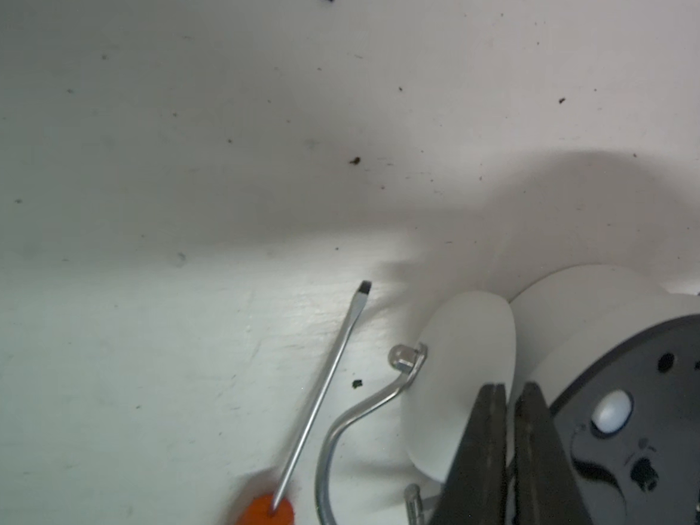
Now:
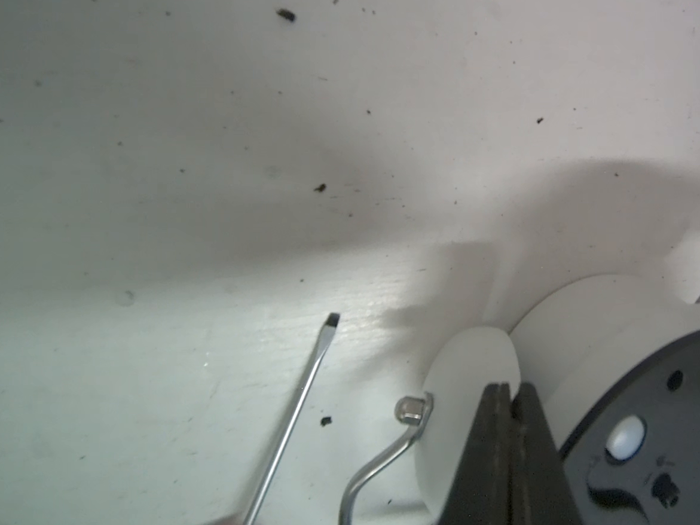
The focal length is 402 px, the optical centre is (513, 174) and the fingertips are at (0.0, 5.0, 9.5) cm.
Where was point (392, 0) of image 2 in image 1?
out of view
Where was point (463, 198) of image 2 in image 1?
[487, 174]
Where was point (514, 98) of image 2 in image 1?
[537, 78]
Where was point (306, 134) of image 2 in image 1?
[342, 109]
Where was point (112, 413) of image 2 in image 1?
[165, 367]
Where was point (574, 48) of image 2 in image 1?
[596, 30]
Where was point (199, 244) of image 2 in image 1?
[244, 211]
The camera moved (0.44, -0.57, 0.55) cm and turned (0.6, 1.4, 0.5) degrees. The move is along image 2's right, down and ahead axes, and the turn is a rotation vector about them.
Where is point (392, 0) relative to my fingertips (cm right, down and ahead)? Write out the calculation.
Match in image 1: out of view, so can't triangulate
Estimated depth: about 11.3 cm
Right of the camera: about -3.4 cm
Down from the camera: about -4.6 cm
Offset = (right, down, depth) - fingertips = (-3.4, -4.6, 11.3) - (0.0, 5.0, 9.5) = (-3.4, -9.6, 1.8) cm
Between the fingers? no
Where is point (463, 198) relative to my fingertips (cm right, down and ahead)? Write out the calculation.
Match in image 1: (487, 174)
Lens distortion: small, but non-square pixels can throw off triangulation
Estimated depth: about 13.3 cm
Right of the camera = (x - centre x) * depth / focal length = (463 - 513) * 13.3 / 402 = -1.7 cm
Down from the camera = (y - centre y) * depth / focal length = (198 - 174) * 13.3 / 402 = 0.8 cm
Offset = (right, down, depth) - fingertips = (-1.7, 0.8, 13.3) - (0.0, 5.0, 9.5) = (-1.7, -4.2, 3.8) cm
Between the fingers? no
